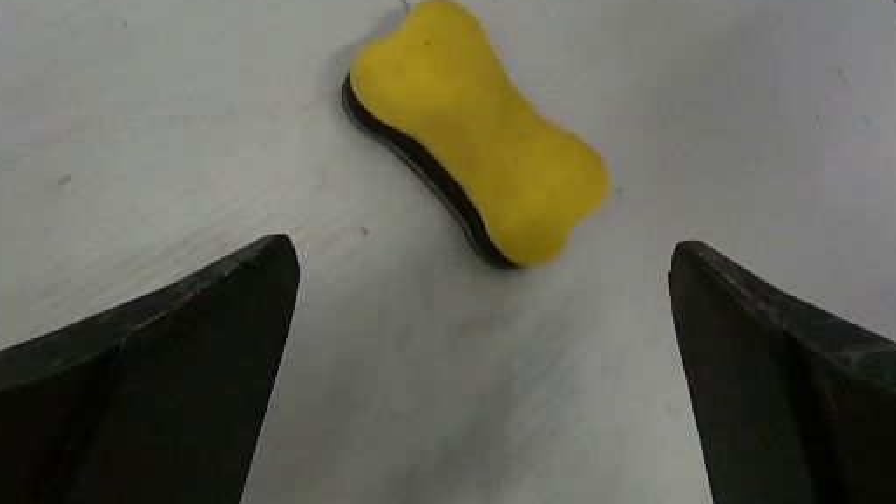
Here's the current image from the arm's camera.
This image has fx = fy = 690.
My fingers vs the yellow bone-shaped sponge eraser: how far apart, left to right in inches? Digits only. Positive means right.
-0.1
